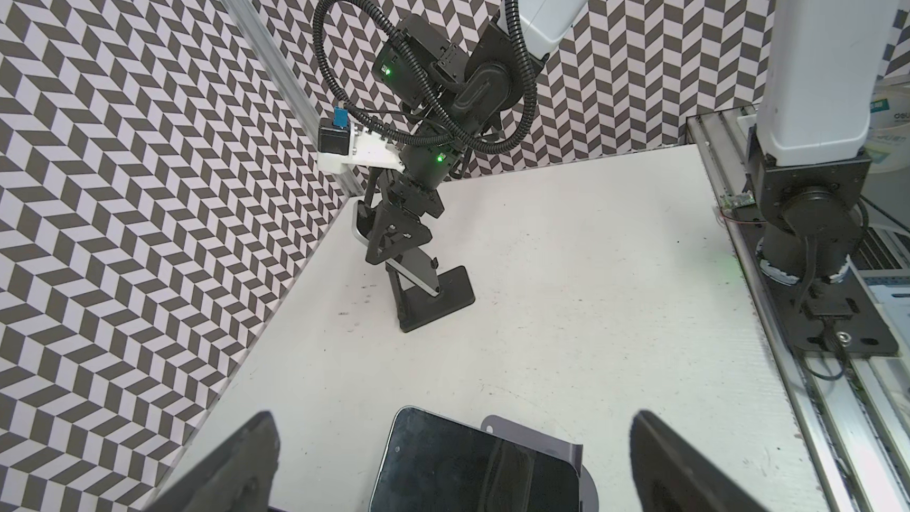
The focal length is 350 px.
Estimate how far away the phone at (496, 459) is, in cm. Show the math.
Real span ≈ 13.4 cm
Opposite edges: (382, 459), (561, 459)
Span in pixels = 561 - 382 = 179 px
Distance from the camera = focal length × real span / span in pixels = 350 × 13.4 / 179 = 26.2 cm
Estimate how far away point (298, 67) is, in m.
0.739
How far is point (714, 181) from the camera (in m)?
0.496
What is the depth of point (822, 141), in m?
0.261
